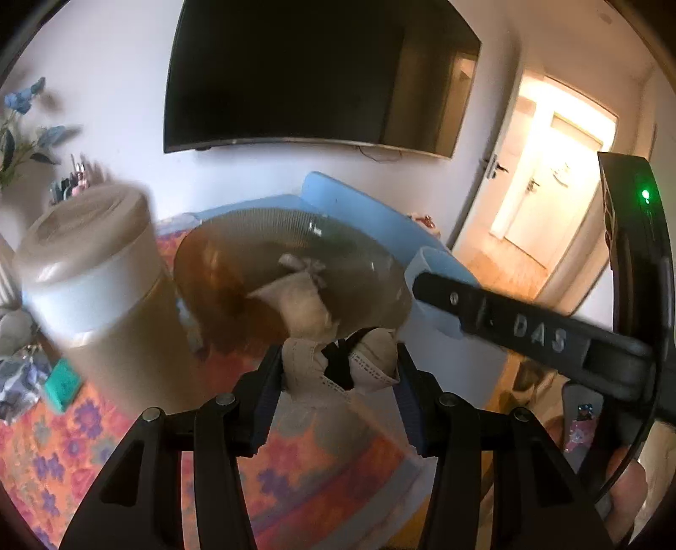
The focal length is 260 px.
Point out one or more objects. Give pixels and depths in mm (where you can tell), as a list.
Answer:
- floral orange cloth (64,456)
- dark wall screen (312,72): 339 mm
- doorway (553,185)
- white band (88,287)
- blue cup (432,268)
- brown glass bowl (253,237)

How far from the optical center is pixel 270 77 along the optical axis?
30.2 cm

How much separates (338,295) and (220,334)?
0.159 m

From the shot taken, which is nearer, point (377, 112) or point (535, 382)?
point (377, 112)

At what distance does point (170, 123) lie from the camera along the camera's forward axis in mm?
252

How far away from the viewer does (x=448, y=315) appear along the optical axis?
141 millimetres

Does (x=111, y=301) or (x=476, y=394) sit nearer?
(x=111, y=301)

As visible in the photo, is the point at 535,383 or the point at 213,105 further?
the point at 535,383

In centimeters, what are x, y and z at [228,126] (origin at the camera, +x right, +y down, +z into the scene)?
(-16.1, -23.4, 31.7)

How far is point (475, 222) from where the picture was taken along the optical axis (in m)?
1.658

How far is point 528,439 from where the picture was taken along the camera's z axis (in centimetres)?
4.8

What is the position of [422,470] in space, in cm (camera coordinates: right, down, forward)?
(8.3, 17.8, 18.9)

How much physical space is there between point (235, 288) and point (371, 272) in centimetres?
17.8

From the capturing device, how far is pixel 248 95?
303 millimetres

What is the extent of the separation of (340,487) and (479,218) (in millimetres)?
1952

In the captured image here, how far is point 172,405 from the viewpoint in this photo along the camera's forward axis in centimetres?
11.1

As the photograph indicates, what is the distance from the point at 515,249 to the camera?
2.920m

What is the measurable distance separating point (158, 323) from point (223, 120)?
1.145 feet
